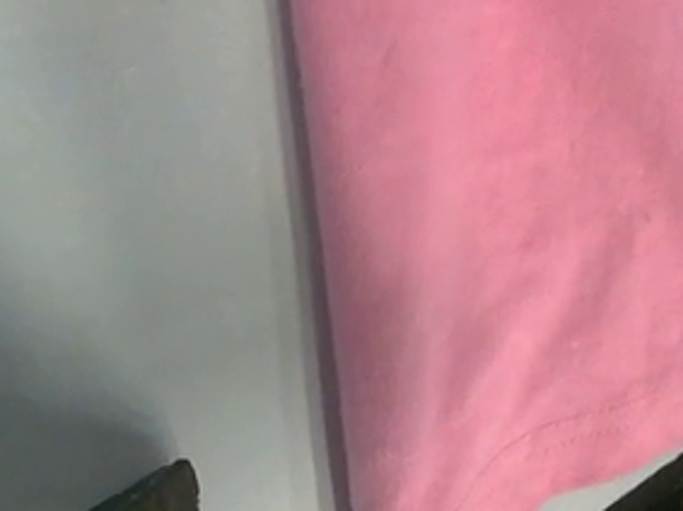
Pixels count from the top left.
Q1. From where this photo was taken, how far away is the spot at (483, 341)?
A1. Roughly 0.184 m.

Q2. what is distance between the spot at (22, 273) and the spot at (594, 480)
A2. About 0.146 m, straight-line.

Q3. For this image, determine the depth of the spot at (66, 141).
A3. It's roughly 0.125 m from the lens.

